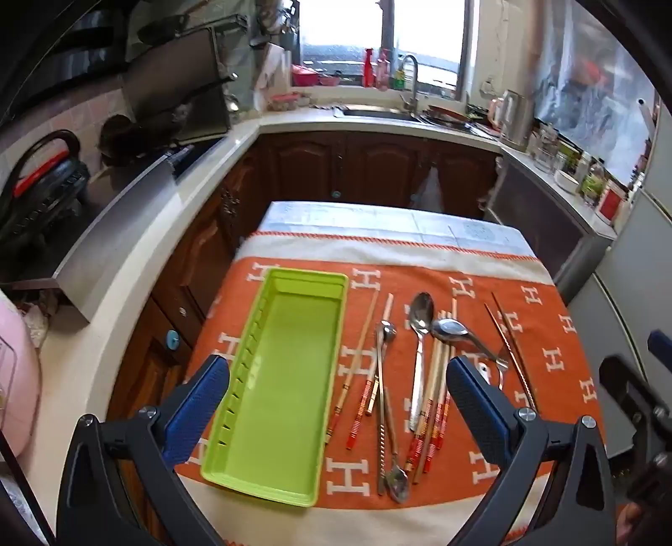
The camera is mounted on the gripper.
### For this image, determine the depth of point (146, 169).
It's roughly 33.6 cm from the lens.

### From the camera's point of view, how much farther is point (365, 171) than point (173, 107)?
Just about 56.2 cm.

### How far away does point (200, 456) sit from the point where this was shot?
The camera is 21.8 cm from point (200, 456).

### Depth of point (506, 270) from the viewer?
Depth: 44.8 cm.

